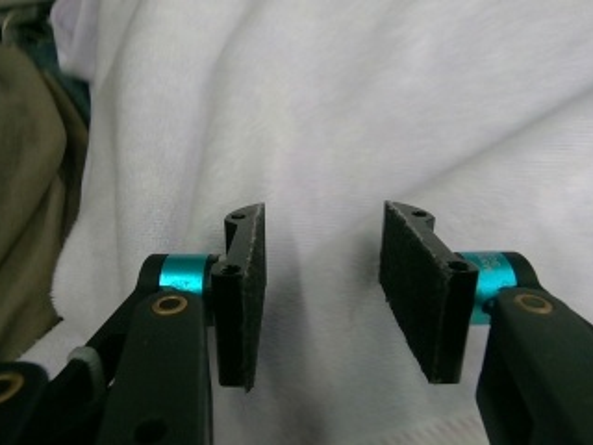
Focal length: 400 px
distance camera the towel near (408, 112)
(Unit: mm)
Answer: approximately 156 mm
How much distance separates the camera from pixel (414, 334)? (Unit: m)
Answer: approximately 0.087 m
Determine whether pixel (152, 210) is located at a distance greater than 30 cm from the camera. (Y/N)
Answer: N
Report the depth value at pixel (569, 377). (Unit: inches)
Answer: approximately 2.1 in
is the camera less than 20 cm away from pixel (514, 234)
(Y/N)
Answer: Y
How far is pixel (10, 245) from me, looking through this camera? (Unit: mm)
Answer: approximately 201 mm
